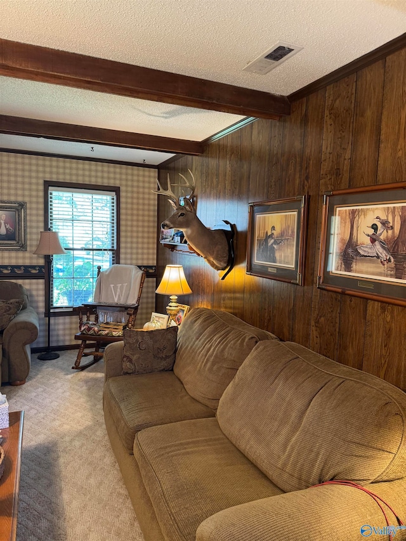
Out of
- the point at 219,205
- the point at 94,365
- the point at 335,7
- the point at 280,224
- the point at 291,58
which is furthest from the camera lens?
the point at 94,365

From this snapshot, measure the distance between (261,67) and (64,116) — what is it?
1.84 metres

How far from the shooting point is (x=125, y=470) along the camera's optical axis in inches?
87.1

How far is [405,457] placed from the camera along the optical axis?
1.41m

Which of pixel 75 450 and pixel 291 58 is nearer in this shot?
pixel 291 58

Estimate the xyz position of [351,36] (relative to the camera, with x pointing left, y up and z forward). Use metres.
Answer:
(-0.67, 1.06, 1.70)

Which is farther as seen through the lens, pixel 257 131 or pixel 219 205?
pixel 219 205

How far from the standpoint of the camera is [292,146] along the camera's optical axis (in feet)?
8.05

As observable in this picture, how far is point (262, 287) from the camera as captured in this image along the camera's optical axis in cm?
279

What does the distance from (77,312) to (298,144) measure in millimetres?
3214

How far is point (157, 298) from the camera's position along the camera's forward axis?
538 cm

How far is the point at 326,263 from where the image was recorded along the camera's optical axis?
2.13 metres

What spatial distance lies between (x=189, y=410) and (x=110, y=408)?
0.61m

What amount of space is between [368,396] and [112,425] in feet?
5.59

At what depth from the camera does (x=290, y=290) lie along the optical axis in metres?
2.47

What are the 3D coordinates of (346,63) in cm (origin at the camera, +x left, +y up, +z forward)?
(-75, 108, 197)

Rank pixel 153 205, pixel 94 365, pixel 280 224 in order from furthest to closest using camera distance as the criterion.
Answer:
pixel 153 205, pixel 94 365, pixel 280 224

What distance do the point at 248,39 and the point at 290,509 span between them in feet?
6.41

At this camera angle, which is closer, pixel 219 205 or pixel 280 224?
pixel 280 224

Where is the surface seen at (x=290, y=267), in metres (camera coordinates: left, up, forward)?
(-0.57, 0.02, 2.45)

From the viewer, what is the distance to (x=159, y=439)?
1.97 meters

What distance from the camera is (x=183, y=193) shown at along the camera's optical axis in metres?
4.31

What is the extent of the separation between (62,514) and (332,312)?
6.11ft
